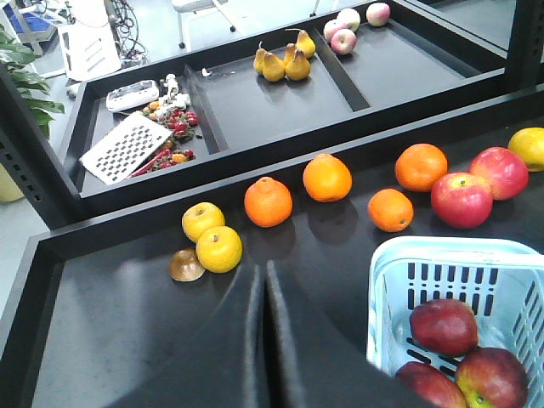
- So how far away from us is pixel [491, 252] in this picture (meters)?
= 0.518
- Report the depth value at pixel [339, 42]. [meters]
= 1.329
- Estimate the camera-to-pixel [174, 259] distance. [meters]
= 0.778
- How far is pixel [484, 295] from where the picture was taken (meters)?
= 0.558
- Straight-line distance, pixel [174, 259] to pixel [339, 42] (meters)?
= 0.901
